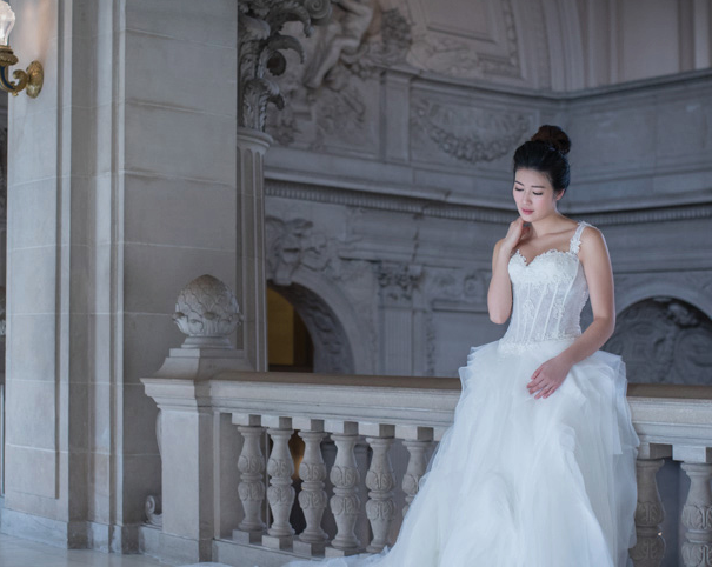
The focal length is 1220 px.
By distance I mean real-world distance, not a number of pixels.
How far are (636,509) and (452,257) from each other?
1293 centimetres

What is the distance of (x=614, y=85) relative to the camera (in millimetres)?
17510

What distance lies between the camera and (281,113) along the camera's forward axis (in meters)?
15.6

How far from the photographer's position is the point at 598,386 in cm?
439

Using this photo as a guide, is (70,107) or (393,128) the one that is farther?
(393,128)

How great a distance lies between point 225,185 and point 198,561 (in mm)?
2432

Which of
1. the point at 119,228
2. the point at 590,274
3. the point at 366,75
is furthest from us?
the point at 366,75

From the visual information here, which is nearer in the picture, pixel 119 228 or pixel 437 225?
pixel 119 228

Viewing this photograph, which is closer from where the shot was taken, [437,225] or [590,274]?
[590,274]

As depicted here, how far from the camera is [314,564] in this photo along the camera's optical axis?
5600 mm

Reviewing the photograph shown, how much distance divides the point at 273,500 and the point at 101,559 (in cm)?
138

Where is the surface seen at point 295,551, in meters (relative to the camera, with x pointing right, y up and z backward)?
(-0.30, -1.35, -6.16)

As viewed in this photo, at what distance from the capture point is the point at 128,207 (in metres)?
7.40

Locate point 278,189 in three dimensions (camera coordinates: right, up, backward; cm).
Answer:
(-98, 118, -1550)

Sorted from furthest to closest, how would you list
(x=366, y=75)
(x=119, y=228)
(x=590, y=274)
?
(x=366, y=75)
(x=119, y=228)
(x=590, y=274)

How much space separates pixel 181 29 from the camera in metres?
7.69

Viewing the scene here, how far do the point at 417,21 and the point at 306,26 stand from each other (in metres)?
8.95

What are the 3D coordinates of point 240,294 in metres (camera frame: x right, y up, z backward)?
(-0.78, -0.08, -8.35)

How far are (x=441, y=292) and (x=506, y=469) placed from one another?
42.6 ft

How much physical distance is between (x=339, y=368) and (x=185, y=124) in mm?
8993

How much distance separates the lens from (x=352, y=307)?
16345 mm

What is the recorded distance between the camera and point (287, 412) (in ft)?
20.3

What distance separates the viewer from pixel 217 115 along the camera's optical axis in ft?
25.6
